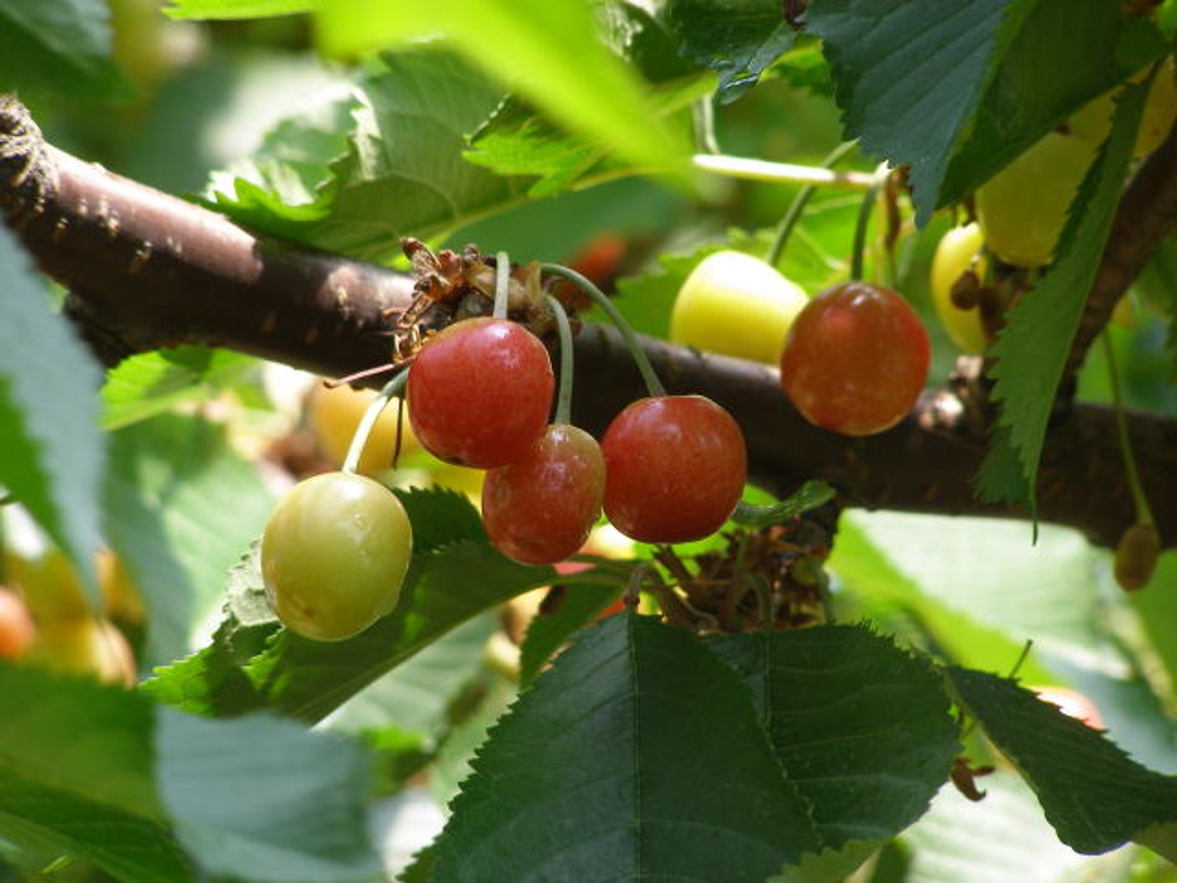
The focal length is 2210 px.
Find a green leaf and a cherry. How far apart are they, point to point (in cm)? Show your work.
Green leaf: at (1054, 311), depth: about 29.7 cm
Cherry: at (335, 554), depth: about 27.2 cm
Gap across the image: about 9.9 cm
Depth gap = 29.7 - 27.2 = 2.5 cm
Total distance = sqrt(gap across the image^2 + depth gap^2) = sqrt(9.9^2 + 2.5^2) = 10.2 cm
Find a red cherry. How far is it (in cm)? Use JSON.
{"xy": [856, 359], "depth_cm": 31.3}
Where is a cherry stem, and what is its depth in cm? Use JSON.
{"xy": [1124, 440], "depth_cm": 37.0}
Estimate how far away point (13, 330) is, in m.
0.197
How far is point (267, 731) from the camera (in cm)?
21.3
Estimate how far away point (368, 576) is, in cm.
27.4
